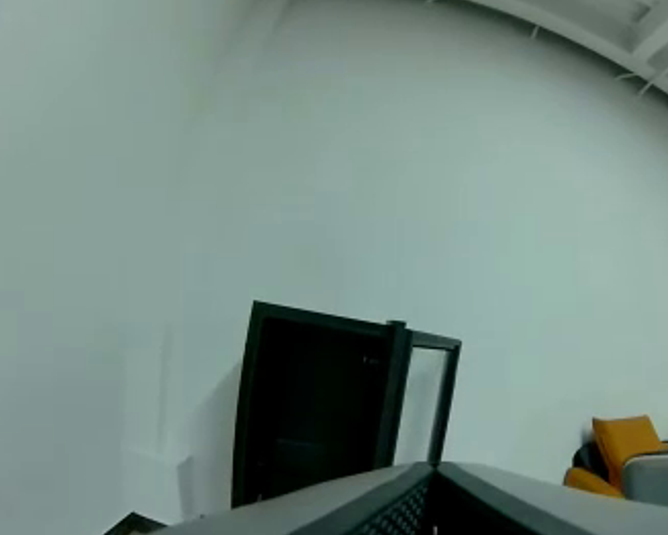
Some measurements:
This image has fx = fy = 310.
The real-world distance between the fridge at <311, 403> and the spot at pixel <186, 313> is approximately 59.5 cm.
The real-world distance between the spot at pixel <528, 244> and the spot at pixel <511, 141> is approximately 48.1 cm.
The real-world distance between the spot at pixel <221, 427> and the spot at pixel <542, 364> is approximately 130.5 cm.
